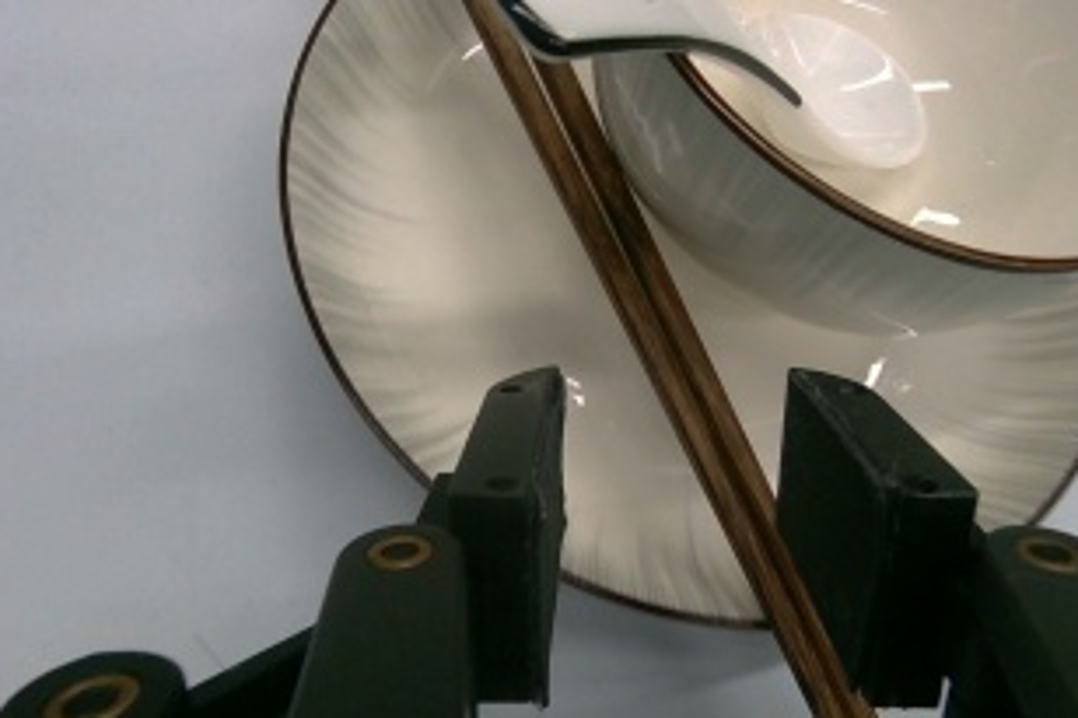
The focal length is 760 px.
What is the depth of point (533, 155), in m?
0.18
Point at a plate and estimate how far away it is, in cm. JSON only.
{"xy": [453, 292], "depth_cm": 16.7}
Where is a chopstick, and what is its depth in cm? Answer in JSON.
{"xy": [544, 92], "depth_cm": 16.1}
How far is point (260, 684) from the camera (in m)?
0.07
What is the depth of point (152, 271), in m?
0.16
